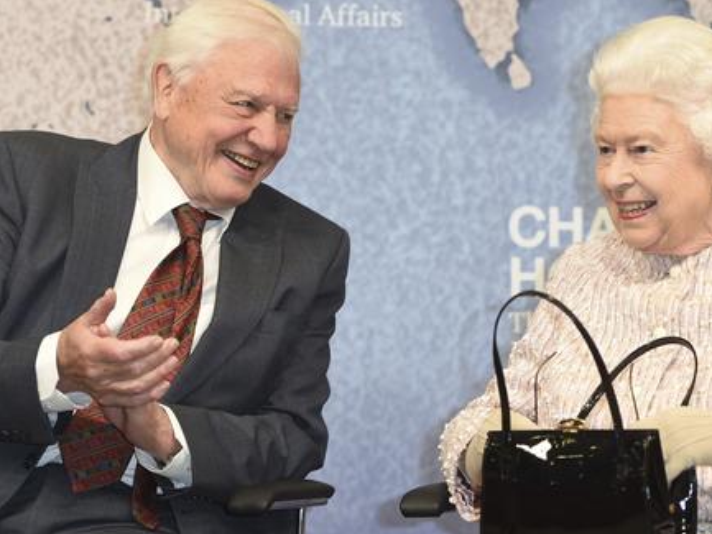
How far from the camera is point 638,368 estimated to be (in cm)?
595

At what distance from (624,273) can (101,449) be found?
1.11 m

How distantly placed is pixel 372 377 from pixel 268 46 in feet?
6.10

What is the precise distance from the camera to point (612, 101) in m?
6.07

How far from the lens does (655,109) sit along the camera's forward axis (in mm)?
5991

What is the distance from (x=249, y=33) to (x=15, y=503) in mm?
1039

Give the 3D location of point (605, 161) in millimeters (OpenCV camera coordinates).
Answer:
(472, -199, 6106)

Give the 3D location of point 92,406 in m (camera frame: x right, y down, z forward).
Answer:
(-0.48, 0.25, 5.89)

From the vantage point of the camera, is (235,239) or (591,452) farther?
(235,239)

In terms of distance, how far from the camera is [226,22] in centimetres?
624

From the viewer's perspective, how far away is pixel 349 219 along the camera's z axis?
794cm

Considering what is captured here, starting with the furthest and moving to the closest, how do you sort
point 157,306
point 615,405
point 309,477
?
1. point 309,477
2. point 157,306
3. point 615,405

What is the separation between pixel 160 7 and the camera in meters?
7.84

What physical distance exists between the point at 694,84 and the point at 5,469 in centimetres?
144

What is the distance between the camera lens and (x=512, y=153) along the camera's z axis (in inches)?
313

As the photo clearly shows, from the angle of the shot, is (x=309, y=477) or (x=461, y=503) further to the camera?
(x=309, y=477)

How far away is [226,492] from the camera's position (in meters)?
5.89

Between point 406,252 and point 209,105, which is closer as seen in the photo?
point 209,105

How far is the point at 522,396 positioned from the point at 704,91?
70 cm

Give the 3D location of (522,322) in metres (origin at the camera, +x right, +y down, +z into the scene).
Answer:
(0.41, 0.14, 7.91)

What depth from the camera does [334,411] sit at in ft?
26.0

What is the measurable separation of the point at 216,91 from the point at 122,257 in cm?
38

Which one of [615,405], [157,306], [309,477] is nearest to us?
[615,405]
